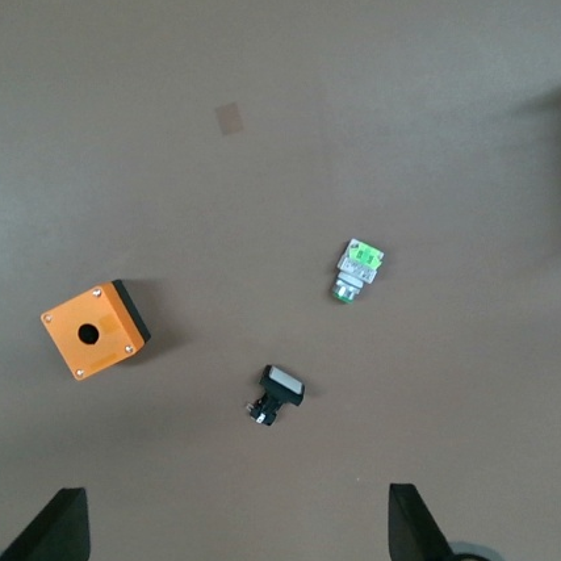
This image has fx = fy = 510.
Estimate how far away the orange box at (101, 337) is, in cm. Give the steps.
Physical size ≈ 7.6 cm
Edges: (78, 295), (115, 362)
Size in pixels = √((115 - 78)² + (362 - 295)²) = 77 px
Depth = focal length · physical size / size in pixels = 510 · 7.6 / 77 = 50.3 cm
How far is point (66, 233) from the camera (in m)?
0.55
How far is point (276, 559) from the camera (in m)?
0.62
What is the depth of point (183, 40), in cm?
51.9
